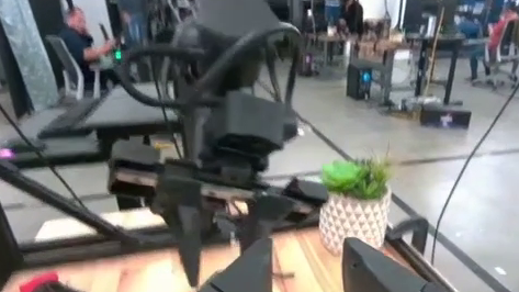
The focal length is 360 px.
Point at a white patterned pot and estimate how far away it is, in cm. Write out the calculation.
Position in the image: (352, 217)
Edge pixels: (319, 225), (387, 222)
Size in pixels = sqrt((387 - 319)**2 + (225 - 222)**2) = 68 px
Actual size ~ 12.9 cm
Depth = focal length * actual size / size in pixels = 360 * 12.9 / 68 = 68.3 cm
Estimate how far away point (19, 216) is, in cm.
248.6
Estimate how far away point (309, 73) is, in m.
6.970
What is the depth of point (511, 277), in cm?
188.9
